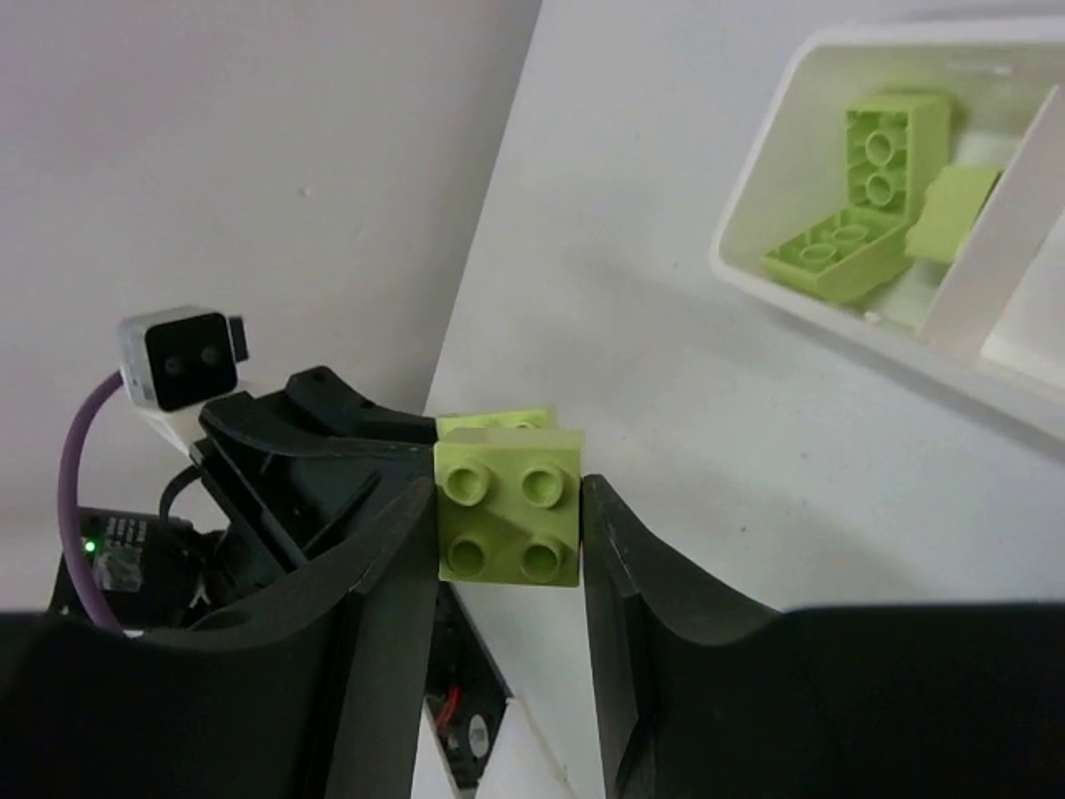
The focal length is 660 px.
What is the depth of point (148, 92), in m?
0.592
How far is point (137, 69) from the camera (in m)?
0.582
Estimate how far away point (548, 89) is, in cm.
58.6
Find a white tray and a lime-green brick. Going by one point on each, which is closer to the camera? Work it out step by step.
White tray: pixel (982, 332), depth ≈ 22.6 cm
Lime-green brick: pixel (508, 483), depth ≈ 13.8 cm
Depths: 13.8 < 22.6
Closer to the camera: lime-green brick
